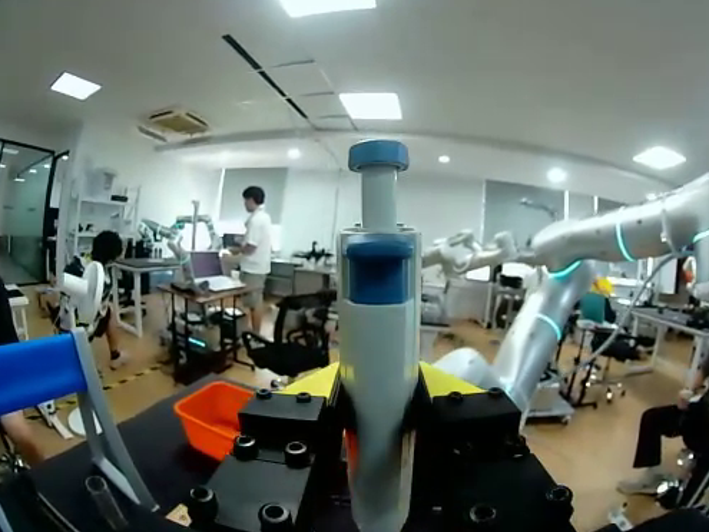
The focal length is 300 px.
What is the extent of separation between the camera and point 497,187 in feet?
15.70

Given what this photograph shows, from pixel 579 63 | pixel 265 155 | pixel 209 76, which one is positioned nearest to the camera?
pixel 579 63

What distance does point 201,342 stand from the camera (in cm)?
242.8

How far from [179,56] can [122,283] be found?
9.887ft

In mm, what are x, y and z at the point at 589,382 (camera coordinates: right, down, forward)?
(2226, 1167, 2131)

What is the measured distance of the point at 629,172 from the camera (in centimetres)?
285.1

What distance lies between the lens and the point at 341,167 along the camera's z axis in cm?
516.2

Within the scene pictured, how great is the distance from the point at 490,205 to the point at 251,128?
4.05 meters

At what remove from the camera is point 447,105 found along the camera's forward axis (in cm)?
265.3

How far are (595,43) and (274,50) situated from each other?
2402mm

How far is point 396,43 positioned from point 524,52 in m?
0.96

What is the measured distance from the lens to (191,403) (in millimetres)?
482

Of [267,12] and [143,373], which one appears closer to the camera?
[267,12]

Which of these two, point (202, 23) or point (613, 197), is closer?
point (202, 23)

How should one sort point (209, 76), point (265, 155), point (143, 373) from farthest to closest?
1. point (265, 155)
2. point (209, 76)
3. point (143, 373)

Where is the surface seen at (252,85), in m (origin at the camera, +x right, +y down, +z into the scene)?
(-1.051, -1.776, 2.531)

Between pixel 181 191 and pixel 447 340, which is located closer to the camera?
pixel 447 340

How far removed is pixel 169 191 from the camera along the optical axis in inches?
188.28

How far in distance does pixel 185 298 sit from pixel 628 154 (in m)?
4.86

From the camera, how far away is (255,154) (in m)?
4.61

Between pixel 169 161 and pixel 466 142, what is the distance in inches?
196.98

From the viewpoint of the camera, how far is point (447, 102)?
2610 mm

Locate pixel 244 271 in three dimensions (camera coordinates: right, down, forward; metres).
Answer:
(-1.088, 0.064, 2.869)
